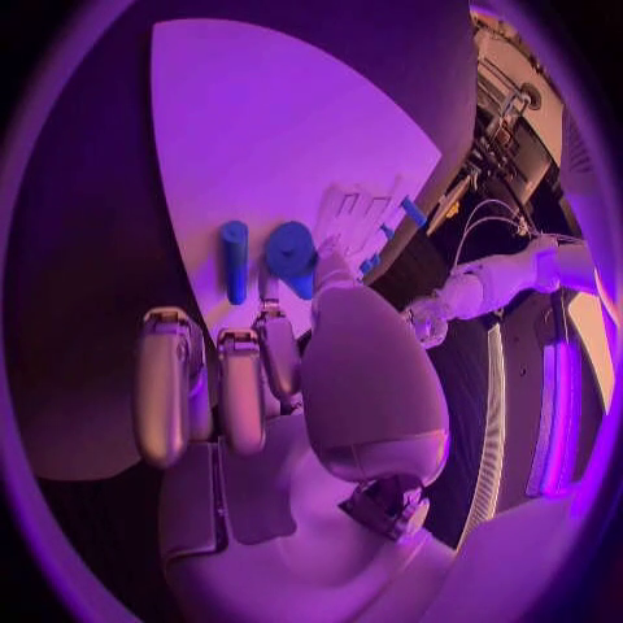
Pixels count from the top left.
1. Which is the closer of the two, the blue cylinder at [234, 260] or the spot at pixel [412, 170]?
the blue cylinder at [234, 260]
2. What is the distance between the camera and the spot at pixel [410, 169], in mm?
179mm
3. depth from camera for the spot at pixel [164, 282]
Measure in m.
0.081m
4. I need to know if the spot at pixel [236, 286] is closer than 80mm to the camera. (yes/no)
no
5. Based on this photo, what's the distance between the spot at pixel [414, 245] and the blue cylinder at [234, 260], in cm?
213.3cm
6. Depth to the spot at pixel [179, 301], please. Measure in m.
0.099m
